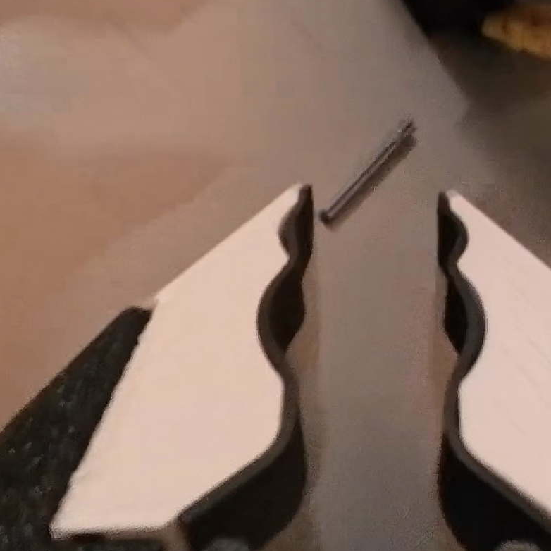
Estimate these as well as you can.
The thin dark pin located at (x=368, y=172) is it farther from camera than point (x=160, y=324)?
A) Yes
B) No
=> A
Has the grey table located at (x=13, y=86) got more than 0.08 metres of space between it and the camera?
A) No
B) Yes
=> B
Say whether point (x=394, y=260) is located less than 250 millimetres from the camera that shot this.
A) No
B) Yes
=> B
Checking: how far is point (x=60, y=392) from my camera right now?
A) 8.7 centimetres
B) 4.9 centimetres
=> A
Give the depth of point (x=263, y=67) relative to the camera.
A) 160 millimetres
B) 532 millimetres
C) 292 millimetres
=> A
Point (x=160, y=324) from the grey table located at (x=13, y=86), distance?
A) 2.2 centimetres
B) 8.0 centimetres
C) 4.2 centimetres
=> B
